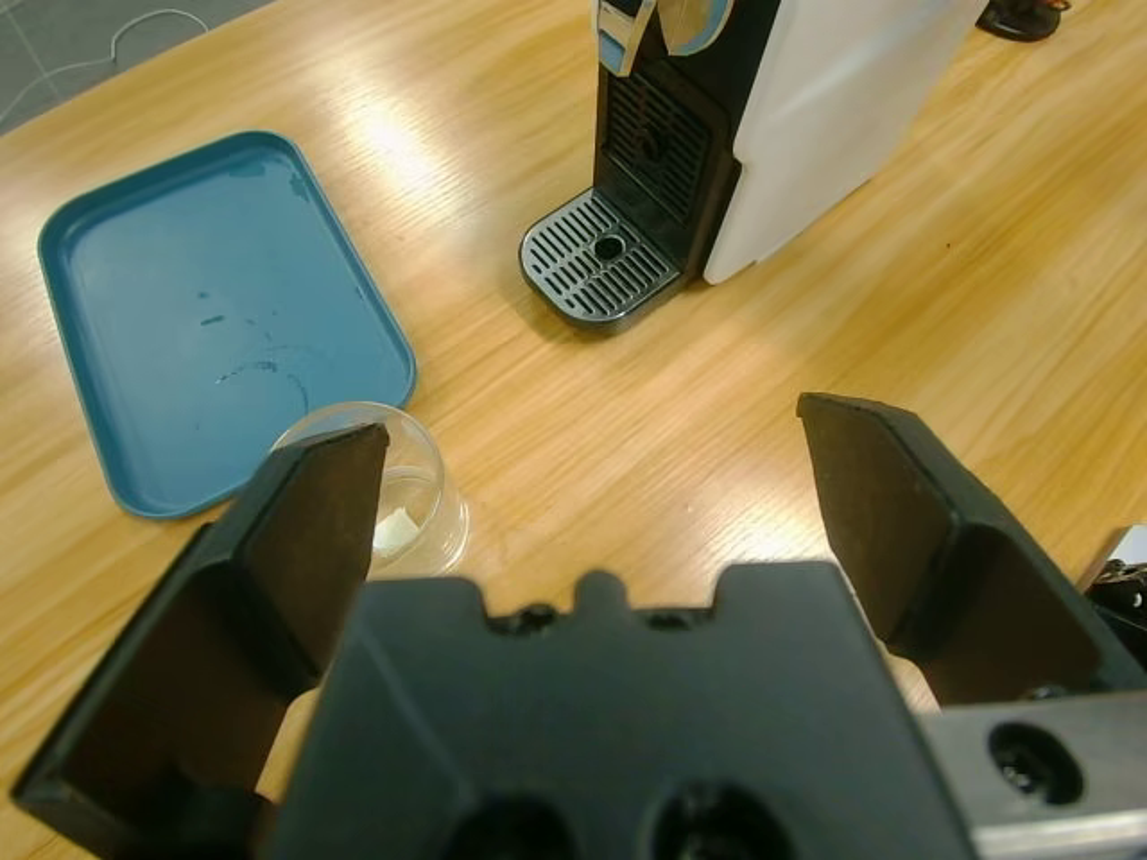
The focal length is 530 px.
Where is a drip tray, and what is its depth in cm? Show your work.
Position in the image: (586, 258)
Opposite edges: (545, 218), (637, 306)
Span in pixels = sqrt((637 - 545)**2 + (306 - 218)**2) = 127 px
True span ~ 8.1 cm
Depth = focal length * true span / span in pixels = 530 * 8.1 / 127 = 33.8 cm
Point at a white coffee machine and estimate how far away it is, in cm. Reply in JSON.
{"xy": [746, 111], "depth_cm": 22.0}
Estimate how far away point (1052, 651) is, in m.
0.064
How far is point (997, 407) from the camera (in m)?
0.332
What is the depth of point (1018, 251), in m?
0.373
